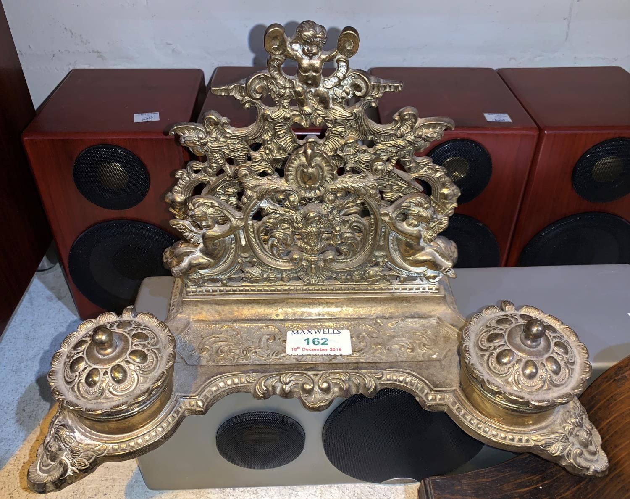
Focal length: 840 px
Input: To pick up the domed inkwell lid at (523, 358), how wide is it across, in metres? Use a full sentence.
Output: In reality, the domed inkwell lid at (523, 358) is 0.072 metres wide.
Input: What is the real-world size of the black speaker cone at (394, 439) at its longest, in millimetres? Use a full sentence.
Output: Judging from the image, the black speaker cone at (394, 439) is about 97 millimetres long.
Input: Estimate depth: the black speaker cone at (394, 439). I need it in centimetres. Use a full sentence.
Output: The black speaker cone at (394, 439) has a depth from the camera of 51.5 centimetres.
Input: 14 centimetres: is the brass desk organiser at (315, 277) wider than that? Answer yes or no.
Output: Yes
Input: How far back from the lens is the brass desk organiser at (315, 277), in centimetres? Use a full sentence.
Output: The brass desk organiser at (315, 277) sits 50.6 centimetres from the camera.
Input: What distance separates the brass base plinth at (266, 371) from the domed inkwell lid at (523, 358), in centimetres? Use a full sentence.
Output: The Euclidean distance from the brass base plinth at (266, 371) to the domed inkwell lid at (523, 358) measures 14.3 centimetres.
